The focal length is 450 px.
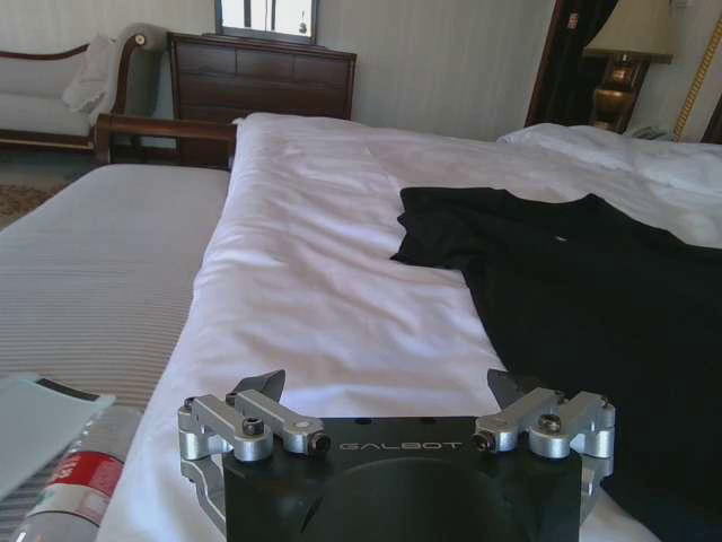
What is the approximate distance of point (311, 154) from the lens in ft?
3.506

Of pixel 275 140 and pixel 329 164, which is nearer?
pixel 329 164

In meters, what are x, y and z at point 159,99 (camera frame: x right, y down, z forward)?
(-1.407, -1.232, 3.071)

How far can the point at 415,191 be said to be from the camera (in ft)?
2.277

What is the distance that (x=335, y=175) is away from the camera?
910mm

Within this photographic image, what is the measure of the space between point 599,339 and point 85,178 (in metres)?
1.401

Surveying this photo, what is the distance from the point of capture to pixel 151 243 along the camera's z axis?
3.036 ft

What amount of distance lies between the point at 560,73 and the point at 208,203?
3267mm

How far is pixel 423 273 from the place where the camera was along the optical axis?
1.637 feet

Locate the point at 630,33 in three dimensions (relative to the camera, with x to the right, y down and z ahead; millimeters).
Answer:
(1347, -1224, 2211)

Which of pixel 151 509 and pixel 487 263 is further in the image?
pixel 487 263

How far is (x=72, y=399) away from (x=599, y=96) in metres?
2.781

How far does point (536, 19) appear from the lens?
3396mm

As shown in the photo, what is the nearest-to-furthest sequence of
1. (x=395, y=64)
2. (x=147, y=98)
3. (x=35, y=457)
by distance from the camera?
(x=35, y=457), (x=147, y=98), (x=395, y=64)

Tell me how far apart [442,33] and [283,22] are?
1.183 metres

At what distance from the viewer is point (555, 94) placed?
3.486m

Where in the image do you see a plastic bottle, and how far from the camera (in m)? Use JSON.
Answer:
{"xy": [68, 487], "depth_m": 0.348}

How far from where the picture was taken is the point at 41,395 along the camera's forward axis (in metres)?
0.501
